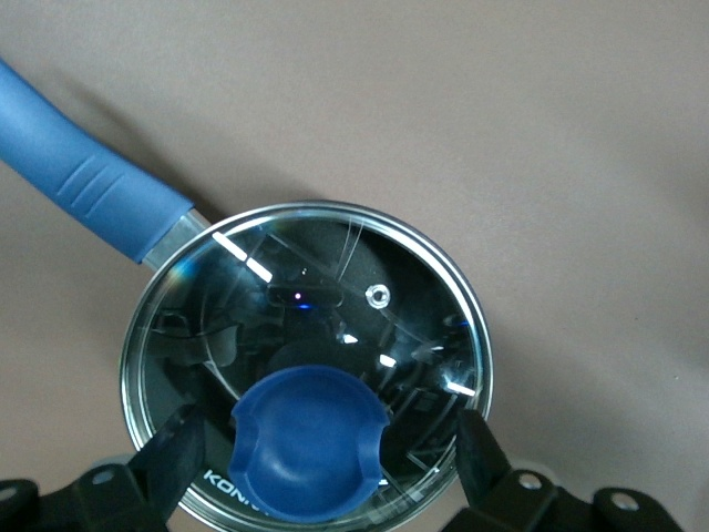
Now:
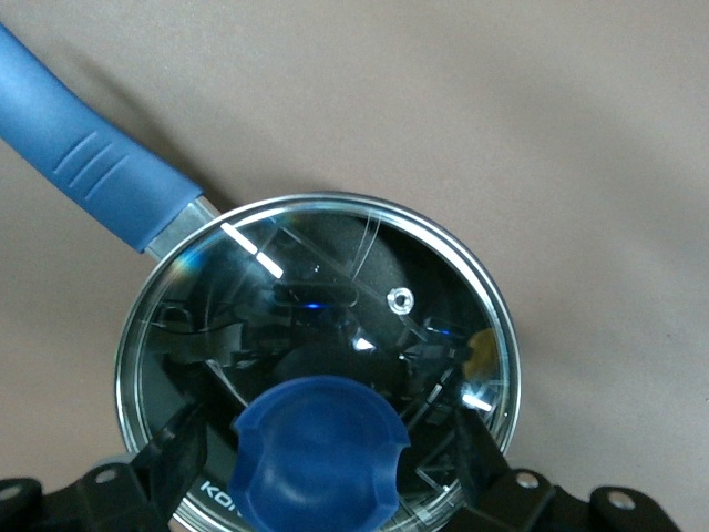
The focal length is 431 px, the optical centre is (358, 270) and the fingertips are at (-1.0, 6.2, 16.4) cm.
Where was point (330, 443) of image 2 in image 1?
[318, 426]
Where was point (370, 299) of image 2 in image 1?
[355, 298]
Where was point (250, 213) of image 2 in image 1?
[239, 222]
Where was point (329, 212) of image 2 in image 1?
[310, 219]
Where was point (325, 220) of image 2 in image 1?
[309, 225]
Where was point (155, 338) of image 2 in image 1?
[155, 343]
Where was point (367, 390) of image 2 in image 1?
[349, 377]
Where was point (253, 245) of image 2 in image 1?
[242, 252]
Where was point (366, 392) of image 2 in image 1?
[348, 379]
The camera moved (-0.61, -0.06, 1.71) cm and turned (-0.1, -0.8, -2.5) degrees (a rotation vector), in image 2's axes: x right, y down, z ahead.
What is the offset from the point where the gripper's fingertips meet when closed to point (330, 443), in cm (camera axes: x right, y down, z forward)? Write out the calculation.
Match in image 1: (318, 426)
Lens distortion: small
Corrected for the turn = (318, 426) rotated by (0.1, 0.8, 2.5) degrees = (317, 423)
Parallax in y = 423 - 443 = -20 px
Pixels from centre = 423 - 270 = 153 px
Depth = (focal length * move down - pixels from centre * move ahead) / parallax = (431 * (-0.06) - 153 * 1.71) / (-20) = (-25.86 - 261.63) / (-20) = -287.49 / (-20) = 14.4 cm
Right of the camera = (x - centre x) * depth / focal length = (330 - 358) * 14.4 / 431 = -0.9 cm
Down from the camera = (y - centre y) * depth / focal length = (443 - 270) * 14.4 / 431 = 5.8 cm
From the fingertips = (right, down, depth) - fingertips = (-0.9, 5.8, 14.4) - (-1.0, 6.2, 16.4) = (0.1, -0.4, -2.0) cm
If I closed now, would that point be between the fingertips? yes
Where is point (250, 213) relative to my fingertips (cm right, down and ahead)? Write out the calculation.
Match in image 1: (239, 222)
Lens distortion: small
Corrected for the turn = (239, 222) rotated by (0.1, 0.8, 2.5) degrees = (248, 216)
Parallax in y = 216 - 213 = 3 px, too small to triangulate
Depth by eye ~ 16.4 cm
Right of the camera = (x - centre x) * depth / focal length = (250 - 358) * 16.4 / 431 = -4.1 cm
Down from the camera = (y - centre y) * depth / focal length = (213 - 270) * 16.4 / 431 = -2.2 cm
From the fingertips = (right, down, depth) - fingertips = (-4.1, -2.2, 16.4) - (-1.0, 6.2, 16.4) = (-3.1, -8.4, 0.0) cm
If I closed now, would that point be between the fingertips? no
